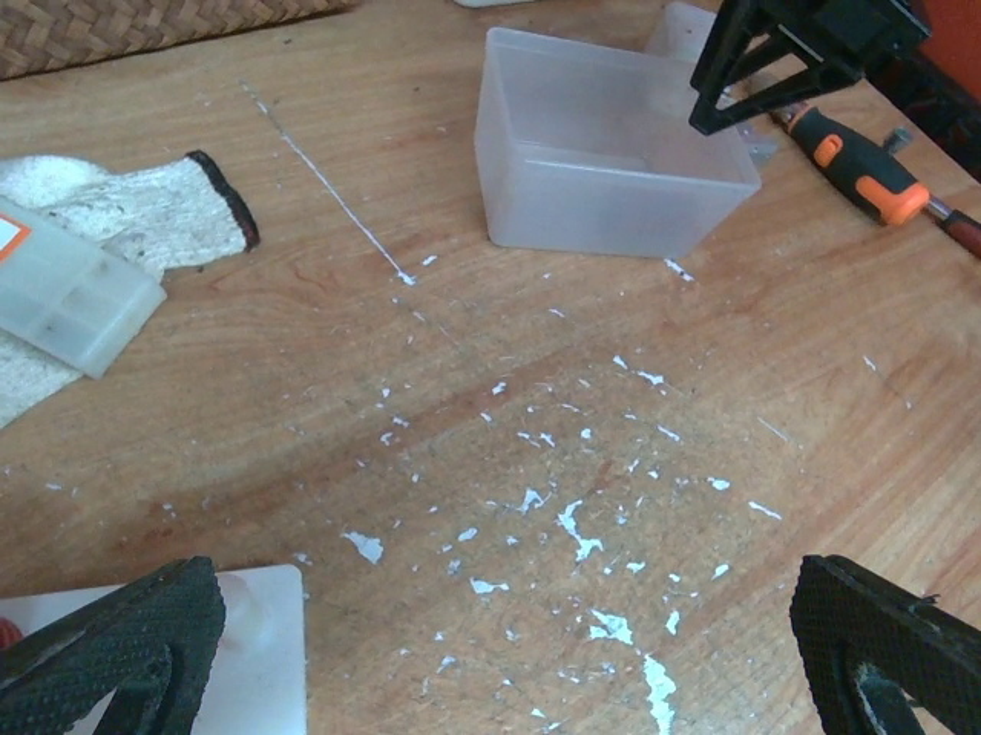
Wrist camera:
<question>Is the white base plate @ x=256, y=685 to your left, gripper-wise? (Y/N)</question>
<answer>Y</answer>
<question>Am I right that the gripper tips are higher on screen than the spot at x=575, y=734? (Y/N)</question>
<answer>Y.</answer>
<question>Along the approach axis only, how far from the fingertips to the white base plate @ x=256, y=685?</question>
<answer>Looks like 6 centimetres.</answer>
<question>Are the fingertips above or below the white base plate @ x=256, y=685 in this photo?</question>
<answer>The fingertips appear above the white base plate @ x=256, y=685 in the photo.</answer>
